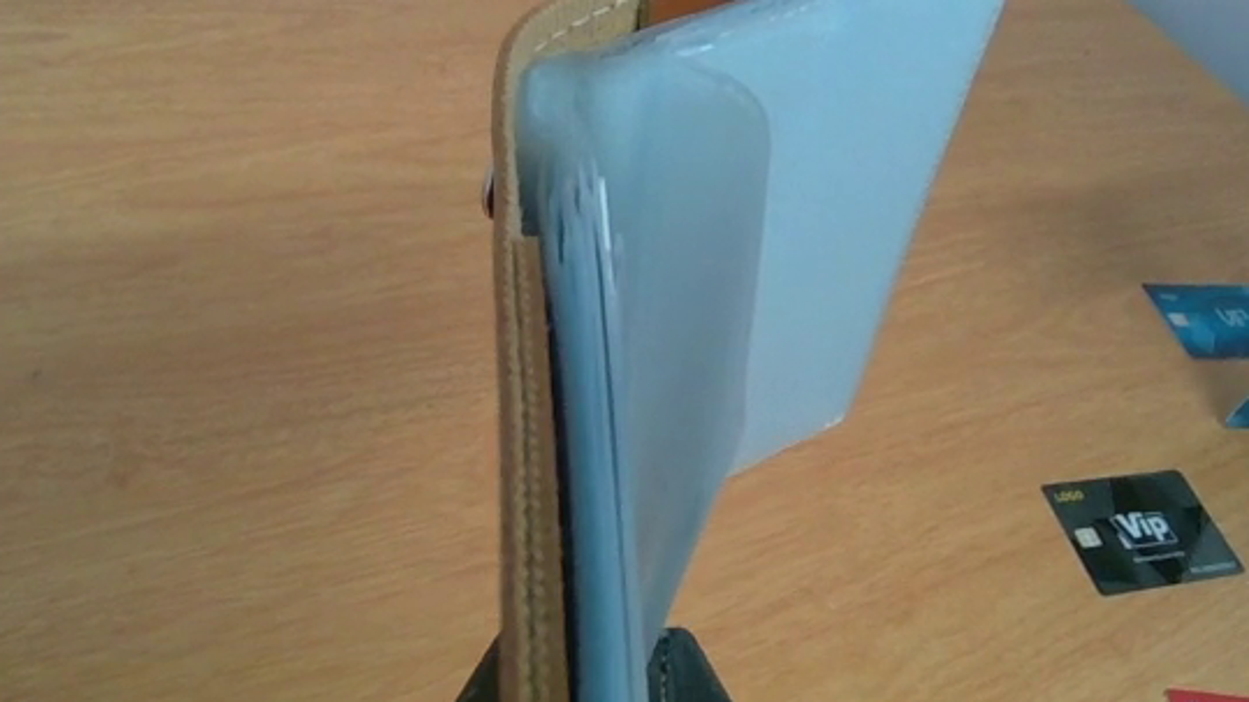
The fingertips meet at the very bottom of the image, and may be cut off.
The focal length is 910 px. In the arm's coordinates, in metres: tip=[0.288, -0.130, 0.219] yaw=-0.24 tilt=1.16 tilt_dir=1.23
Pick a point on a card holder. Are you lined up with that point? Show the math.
Card holder: at (550, 390)
Spot straight below the gripper: below the picture
Gap right in the picture ≈ -0.012 m
Gap up in the picture ≈ 0.006 m
Picture right, in the arm's axes = (cos(yaw), sin(yaw)) = (cos(-0.24), sin(-0.24)) = (0.971, -0.238)
Picture up, in the arm's axes = (-sin(yaw), cos(yaw)) = (0.238, 0.971)
Move = gap right × picture right + gap up × picture up = -0.012 × (0.971, -0.238) + 0.006 × (0.238, 0.971) = (-0.010, 0.009) m
Goal = tip + move = (0.288, -0.130) + (-0.010, 0.009) = (0.278, -0.121) m
Length of the move = √((-0.010)² + 0.009²) = 0.013 m
Lined up (within 0.02 m)? 0.013 < 0.02, so yes
